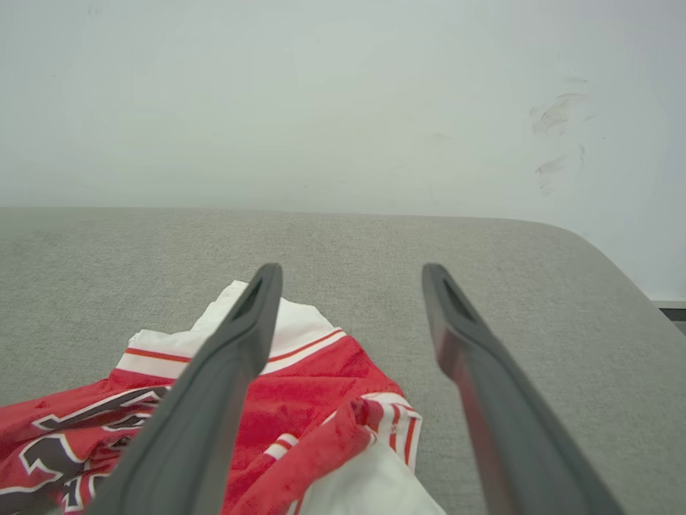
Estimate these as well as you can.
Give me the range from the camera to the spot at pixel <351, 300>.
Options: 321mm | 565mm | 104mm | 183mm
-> 321mm
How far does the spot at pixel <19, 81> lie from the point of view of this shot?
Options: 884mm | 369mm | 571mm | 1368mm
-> 571mm
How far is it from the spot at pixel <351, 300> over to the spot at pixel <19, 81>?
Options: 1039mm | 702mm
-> 702mm
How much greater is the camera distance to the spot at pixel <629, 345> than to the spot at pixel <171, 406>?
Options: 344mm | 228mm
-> 228mm
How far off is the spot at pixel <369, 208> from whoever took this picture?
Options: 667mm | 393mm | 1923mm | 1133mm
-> 667mm
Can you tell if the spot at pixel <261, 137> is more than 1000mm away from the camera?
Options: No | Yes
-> No
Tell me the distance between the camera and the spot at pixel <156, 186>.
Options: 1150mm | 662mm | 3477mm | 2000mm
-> 662mm
